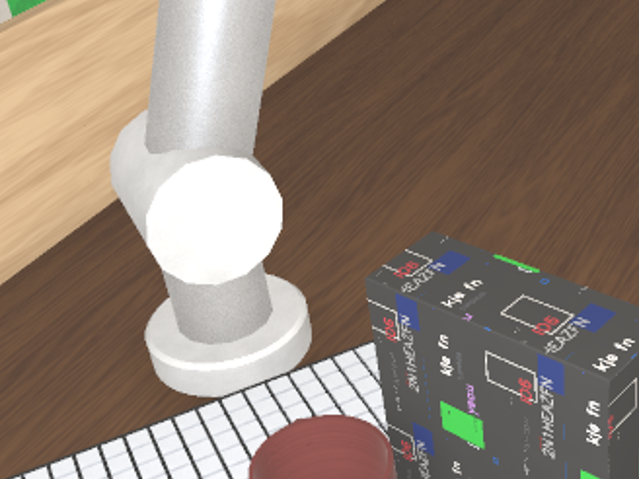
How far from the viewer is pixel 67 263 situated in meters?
1.04

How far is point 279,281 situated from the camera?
0.89m

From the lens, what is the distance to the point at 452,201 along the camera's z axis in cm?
103.2

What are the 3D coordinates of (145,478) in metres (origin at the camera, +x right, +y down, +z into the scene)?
(-0.124, 0.170, 0.731)

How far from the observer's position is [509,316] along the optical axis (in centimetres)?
51.4

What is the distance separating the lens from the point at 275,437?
1.986 ft

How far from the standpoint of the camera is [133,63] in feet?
3.72

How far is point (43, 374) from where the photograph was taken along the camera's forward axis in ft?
2.90

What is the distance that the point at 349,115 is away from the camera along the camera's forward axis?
1.24m

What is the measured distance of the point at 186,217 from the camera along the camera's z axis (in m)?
0.74
